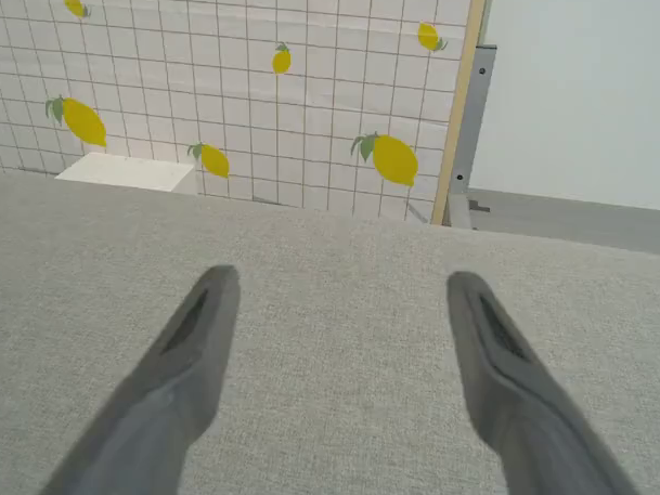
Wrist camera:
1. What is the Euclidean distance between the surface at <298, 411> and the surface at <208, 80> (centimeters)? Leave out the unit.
78.3
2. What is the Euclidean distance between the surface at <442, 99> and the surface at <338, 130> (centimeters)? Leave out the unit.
18.5
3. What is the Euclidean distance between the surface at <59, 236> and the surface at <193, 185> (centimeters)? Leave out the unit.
64.2
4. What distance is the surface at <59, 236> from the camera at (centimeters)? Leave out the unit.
40.1
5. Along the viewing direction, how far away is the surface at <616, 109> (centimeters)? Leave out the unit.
102.9
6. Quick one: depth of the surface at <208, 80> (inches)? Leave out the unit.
36.6
